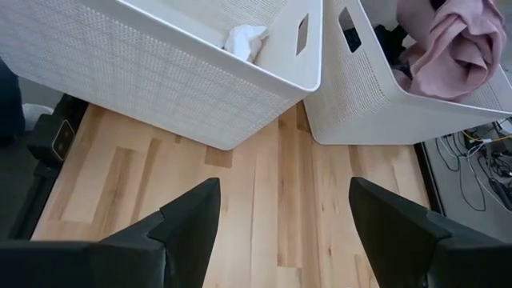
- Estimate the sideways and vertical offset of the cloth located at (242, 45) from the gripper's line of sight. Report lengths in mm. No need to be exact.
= 41 to the left; 60 up
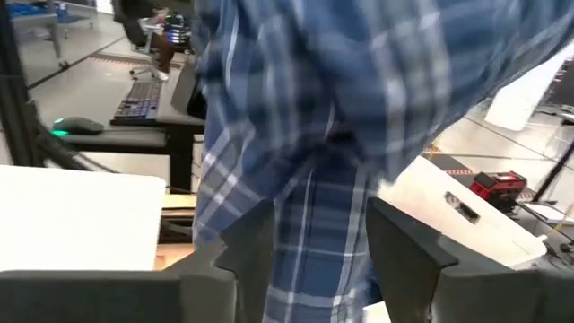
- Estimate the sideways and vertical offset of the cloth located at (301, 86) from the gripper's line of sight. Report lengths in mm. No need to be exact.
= 7 to the left; 46 up
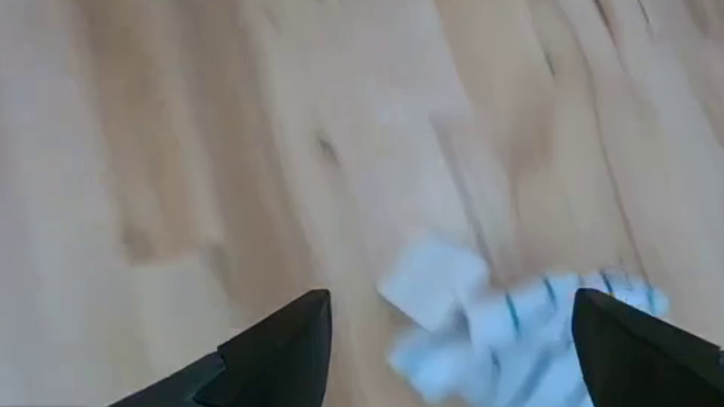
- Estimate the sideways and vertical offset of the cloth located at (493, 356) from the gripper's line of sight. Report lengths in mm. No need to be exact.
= 30 to the right; 78 down
